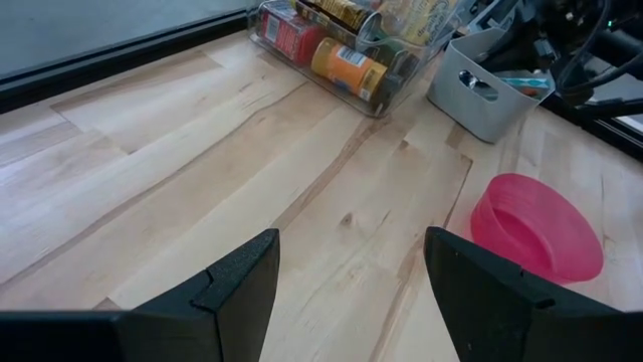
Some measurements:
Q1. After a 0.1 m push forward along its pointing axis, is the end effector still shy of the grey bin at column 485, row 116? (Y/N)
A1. Y

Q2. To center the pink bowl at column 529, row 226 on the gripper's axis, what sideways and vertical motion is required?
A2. The sideways and vertical offset from the gripper's axis to the pink bowl at column 529, row 226 is 0.218 m to the right and 0.112 m down.

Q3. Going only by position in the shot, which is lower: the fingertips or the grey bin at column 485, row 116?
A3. The fingertips are lower in the shot.

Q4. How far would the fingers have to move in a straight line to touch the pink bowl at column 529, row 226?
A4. The gap from the gripper tips to the pink bowl is around 0.334 m.

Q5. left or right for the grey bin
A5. In the photo, the grey bin is found to the right of the gripper.

